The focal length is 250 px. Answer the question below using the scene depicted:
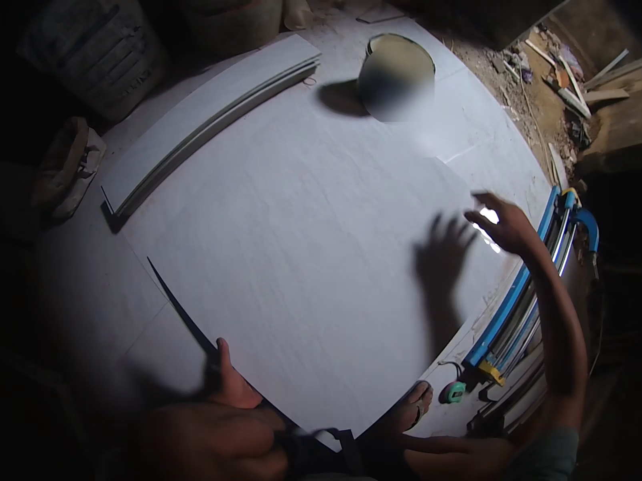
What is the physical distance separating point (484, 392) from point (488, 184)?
2.207 ft

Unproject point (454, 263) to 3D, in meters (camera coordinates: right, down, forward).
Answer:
(0.255, 0.040, 0.421)

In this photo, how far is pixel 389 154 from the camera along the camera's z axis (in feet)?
1.610

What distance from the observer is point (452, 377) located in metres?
0.560

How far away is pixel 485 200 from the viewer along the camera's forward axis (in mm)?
358

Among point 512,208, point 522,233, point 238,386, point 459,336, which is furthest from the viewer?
point 459,336

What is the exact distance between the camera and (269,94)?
53.5 centimetres

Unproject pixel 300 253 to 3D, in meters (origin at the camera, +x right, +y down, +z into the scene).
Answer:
(-0.038, 0.024, 0.448)

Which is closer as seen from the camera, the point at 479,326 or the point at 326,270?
the point at 326,270

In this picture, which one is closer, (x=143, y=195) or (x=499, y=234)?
(x=499, y=234)

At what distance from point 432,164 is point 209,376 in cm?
70.8

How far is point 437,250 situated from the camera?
16.91 inches

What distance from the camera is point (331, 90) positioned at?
54.7 cm

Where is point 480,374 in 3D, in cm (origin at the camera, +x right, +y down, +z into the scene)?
(50.4, 41.3, 57.3)

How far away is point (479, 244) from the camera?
426 mm

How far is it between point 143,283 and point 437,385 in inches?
32.69

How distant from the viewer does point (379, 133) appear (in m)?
0.509

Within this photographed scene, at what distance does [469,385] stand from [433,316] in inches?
17.17

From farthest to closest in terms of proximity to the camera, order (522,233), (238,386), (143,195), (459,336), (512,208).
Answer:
1. (459,336)
2. (143,195)
3. (238,386)
4. (512,208)
5. (522,233)

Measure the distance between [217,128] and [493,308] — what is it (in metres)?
0.906

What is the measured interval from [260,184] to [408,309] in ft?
1.237

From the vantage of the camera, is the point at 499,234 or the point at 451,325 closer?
the point at 499,234

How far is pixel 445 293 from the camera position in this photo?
1.344ft
